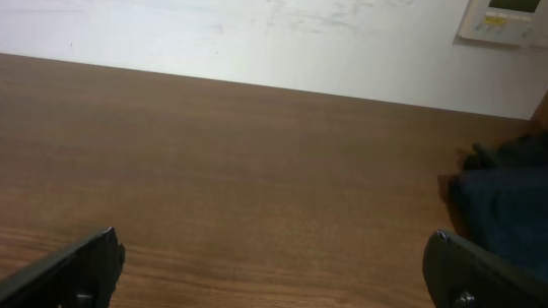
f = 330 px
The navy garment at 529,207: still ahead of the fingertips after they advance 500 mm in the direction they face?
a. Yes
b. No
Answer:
b.
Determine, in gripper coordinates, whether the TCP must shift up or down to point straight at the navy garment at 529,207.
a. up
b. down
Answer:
b.
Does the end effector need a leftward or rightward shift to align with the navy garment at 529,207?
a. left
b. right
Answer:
b.
